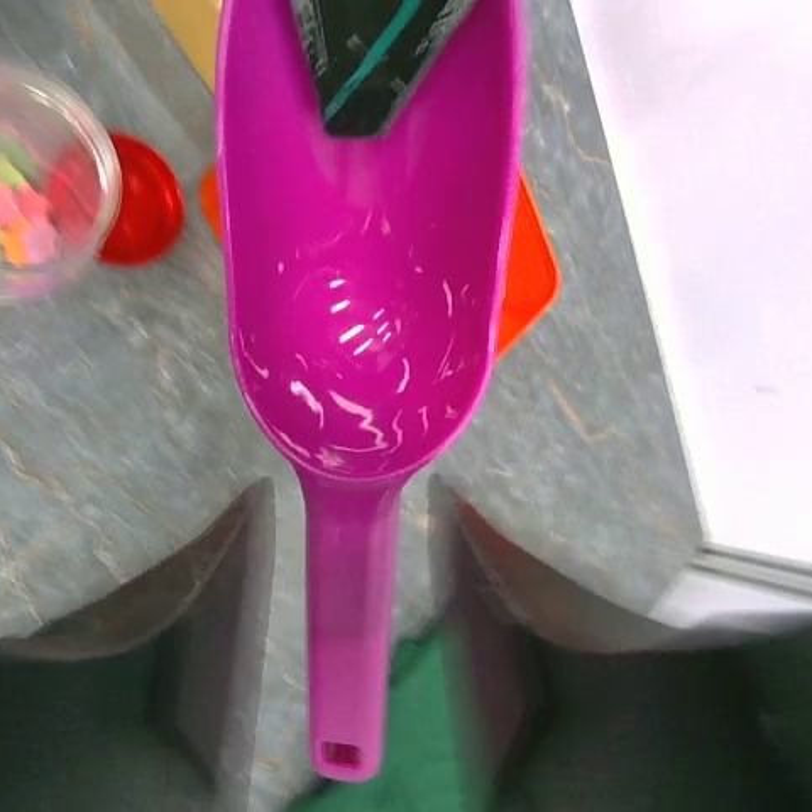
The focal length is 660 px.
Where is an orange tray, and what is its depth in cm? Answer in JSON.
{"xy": [530, 295], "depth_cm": 47.1}
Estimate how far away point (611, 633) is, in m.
0.070
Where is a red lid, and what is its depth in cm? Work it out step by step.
Location: (148, 227)
Edge pixels: (139, 263), (149, 148)
Span in the image = sqrt((149 - 139)^2 + (263 - 148)^2) = 115 px
Physical span: about 5.8 cm
Distance from the camera = focal length * physical span / span in the image = 660 * 5.8 / 115 = 33.3 cm
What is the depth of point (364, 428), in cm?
15.3
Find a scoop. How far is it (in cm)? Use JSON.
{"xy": [366, 246], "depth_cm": 15.4}
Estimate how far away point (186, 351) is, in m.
0.362
